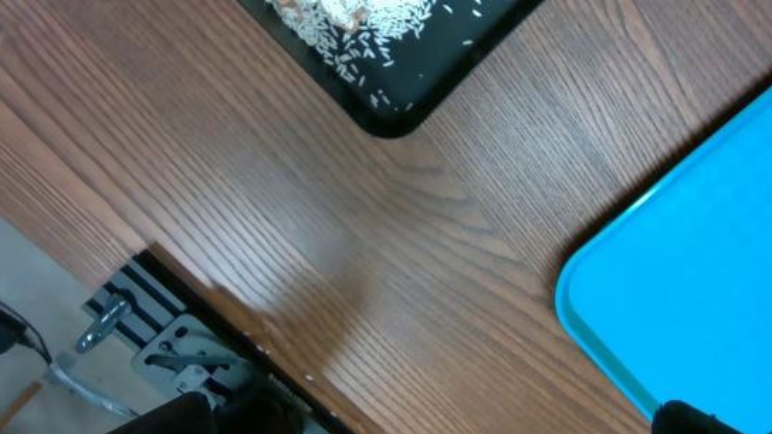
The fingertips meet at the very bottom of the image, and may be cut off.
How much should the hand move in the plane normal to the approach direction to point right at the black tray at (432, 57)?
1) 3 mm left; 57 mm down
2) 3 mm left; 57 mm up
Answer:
2) 3 mm left; 57 mm up
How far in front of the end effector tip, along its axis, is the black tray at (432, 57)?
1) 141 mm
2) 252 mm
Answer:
2) 252 mm
